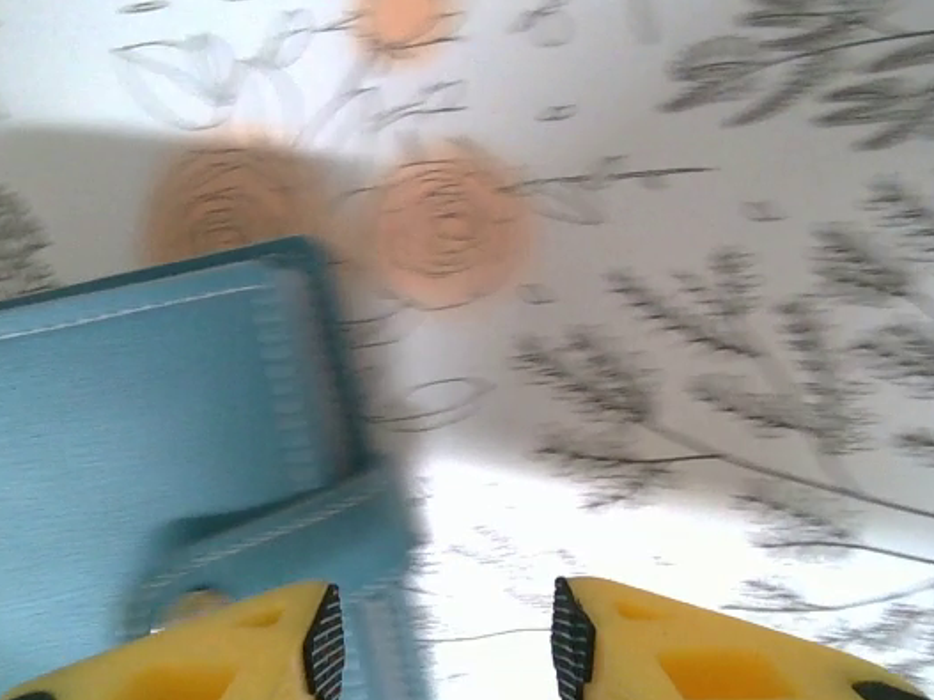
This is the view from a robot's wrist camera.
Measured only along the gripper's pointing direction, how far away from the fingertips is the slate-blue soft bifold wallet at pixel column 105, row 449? 1.8 cm.
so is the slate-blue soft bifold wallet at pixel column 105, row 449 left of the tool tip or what Yes.
